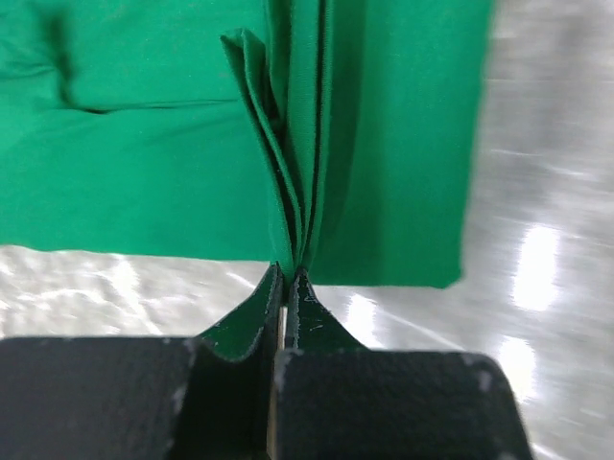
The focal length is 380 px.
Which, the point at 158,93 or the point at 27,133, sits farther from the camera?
the point at 27,133

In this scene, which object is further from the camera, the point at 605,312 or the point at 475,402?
the point at 605,312

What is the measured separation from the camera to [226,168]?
22.5 centimetres

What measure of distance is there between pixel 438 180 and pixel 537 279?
0.070 metres

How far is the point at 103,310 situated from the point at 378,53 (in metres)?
0.251

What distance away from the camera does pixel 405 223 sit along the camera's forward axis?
19.4 cm

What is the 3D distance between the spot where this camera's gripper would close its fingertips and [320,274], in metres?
0.053

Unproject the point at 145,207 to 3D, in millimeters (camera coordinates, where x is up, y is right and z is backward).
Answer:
(16, -105, -246)

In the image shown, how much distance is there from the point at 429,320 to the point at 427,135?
0.098 m

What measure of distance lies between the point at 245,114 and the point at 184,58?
54 millimetres

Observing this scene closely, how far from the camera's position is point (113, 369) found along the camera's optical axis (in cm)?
3.2

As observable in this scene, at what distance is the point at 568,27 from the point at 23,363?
0.751ft

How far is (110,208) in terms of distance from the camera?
0.832ft

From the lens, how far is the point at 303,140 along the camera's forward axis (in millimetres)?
163

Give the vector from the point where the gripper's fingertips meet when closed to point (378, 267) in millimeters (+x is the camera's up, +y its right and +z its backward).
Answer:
(-1, 45, -50)

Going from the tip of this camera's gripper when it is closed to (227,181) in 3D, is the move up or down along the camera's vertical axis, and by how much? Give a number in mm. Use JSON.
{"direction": "up", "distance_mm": 48}

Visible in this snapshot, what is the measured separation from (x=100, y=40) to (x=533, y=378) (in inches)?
12.84

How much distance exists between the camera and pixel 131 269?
0.261m

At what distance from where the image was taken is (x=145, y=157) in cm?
23.9

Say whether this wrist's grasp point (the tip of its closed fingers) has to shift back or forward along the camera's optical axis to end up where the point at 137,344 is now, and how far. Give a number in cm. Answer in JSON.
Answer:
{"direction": "back", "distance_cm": 11.5}

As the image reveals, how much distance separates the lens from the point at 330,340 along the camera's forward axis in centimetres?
7.9

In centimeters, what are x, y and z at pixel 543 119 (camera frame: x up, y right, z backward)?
(5.5, 11.5, -17.9)

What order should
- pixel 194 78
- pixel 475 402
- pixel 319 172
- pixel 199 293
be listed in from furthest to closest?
pixel 199 293 → pixel 194 78 → pixel 319 172 → pixel 475 402

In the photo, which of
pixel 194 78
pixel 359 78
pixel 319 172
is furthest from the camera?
pixel 194 78

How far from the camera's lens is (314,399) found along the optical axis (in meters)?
0.031

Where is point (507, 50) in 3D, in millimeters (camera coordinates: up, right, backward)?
(89, 98, -180)
